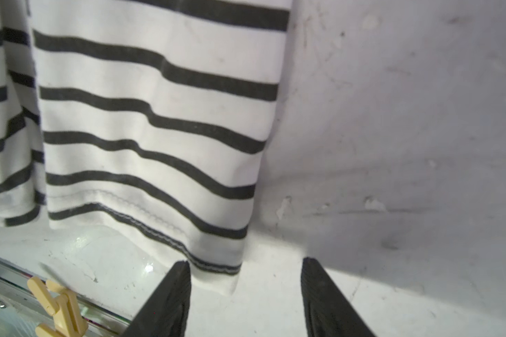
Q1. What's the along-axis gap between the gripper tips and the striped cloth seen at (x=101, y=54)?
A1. Measured along the approach axis, the fingertips are short of the striped cloth by 1.6 centimeters.

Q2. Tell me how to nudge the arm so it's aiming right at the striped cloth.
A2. The gripper is lined up with the striped cloth once it moves 4.4 centimeters left and 7.7 centimeters up.

